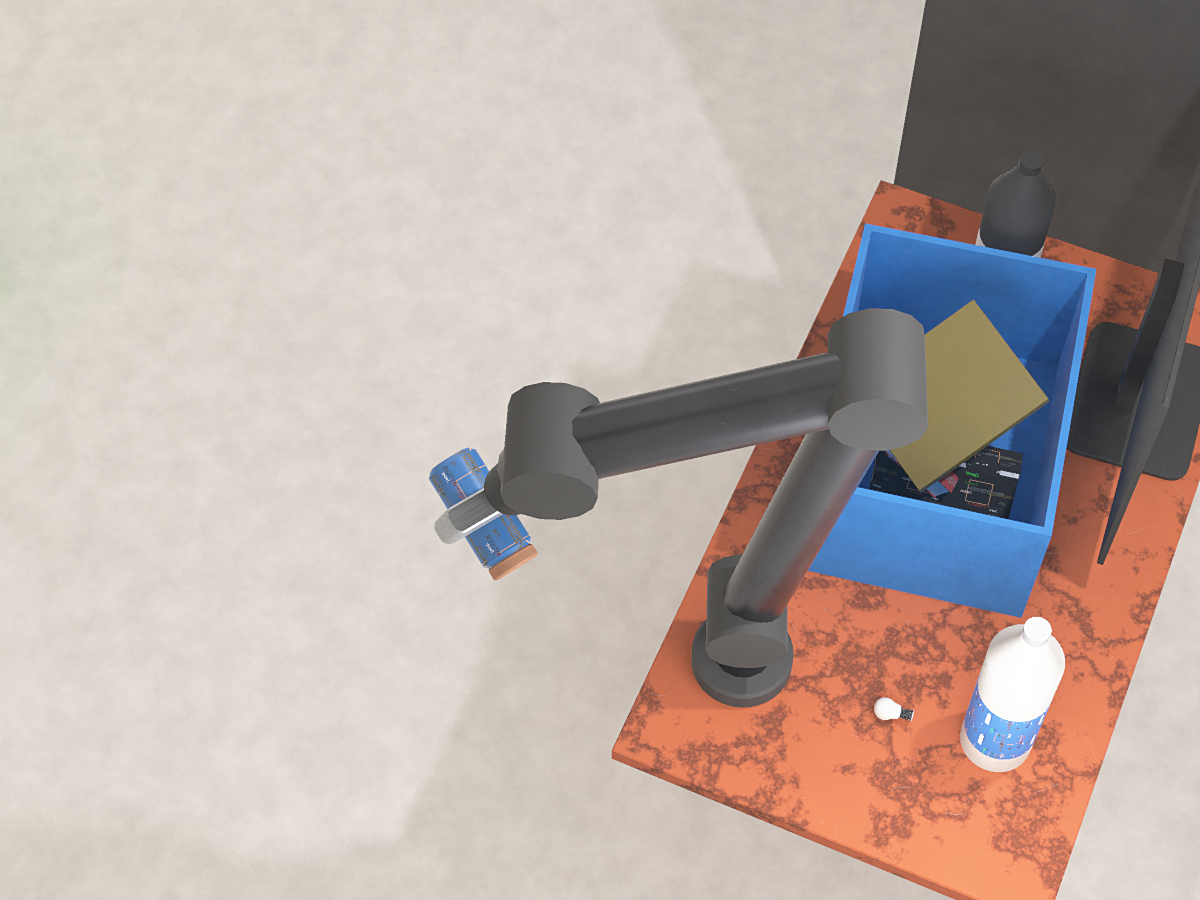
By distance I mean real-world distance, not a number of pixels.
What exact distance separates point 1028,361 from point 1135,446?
0.350 m

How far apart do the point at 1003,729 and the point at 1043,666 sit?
5.55 inches

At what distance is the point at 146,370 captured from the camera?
397.6 cm

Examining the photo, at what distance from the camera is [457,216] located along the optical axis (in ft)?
13.622

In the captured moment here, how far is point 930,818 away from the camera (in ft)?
8.336

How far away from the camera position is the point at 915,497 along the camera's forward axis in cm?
273.3

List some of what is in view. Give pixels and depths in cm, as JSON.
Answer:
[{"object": "box", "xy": [967, 395], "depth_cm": 261.7}, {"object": "jar", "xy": [497, 535], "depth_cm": 231.3}]

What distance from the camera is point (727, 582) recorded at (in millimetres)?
2500

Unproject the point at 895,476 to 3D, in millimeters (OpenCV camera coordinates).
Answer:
(384, 34, 2725)

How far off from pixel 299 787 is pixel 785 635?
1.327m

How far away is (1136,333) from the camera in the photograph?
2883mm

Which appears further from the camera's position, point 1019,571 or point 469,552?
point 469,552

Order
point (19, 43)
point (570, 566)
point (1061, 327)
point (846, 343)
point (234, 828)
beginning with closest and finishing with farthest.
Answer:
point (846, 343)
point (1061, 327)
point (234, 828)
point (570, 566)
point (19, 43)

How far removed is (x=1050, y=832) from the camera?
2530 mm

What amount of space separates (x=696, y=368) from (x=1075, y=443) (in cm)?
126.0

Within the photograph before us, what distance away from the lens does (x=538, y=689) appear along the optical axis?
11.911ft

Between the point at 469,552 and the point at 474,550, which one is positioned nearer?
the point at 474,550

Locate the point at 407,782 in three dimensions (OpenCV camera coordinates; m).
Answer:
(-0.325, 0.562, 3.546)
